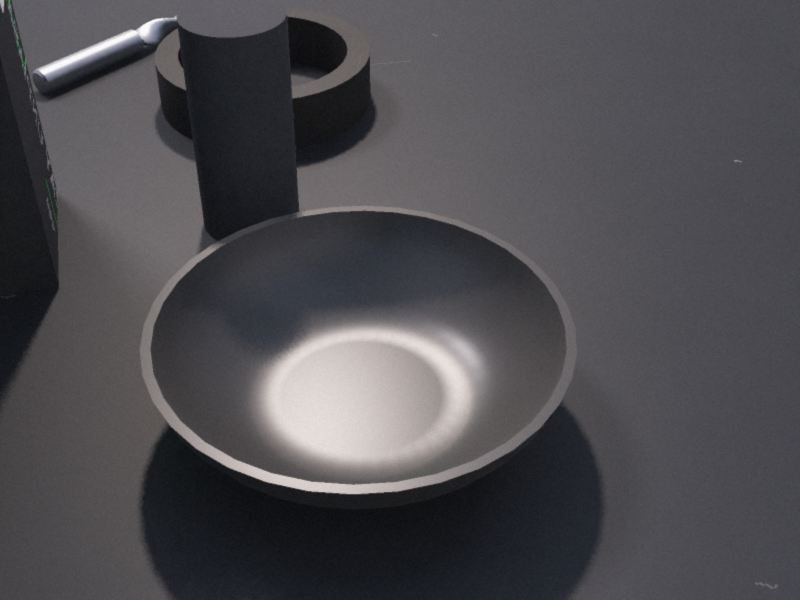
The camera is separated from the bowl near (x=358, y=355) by 331 millimeters.
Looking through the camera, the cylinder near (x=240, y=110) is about 347 millimeters away.
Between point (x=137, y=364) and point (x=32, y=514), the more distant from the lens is point (x=137, y=364).
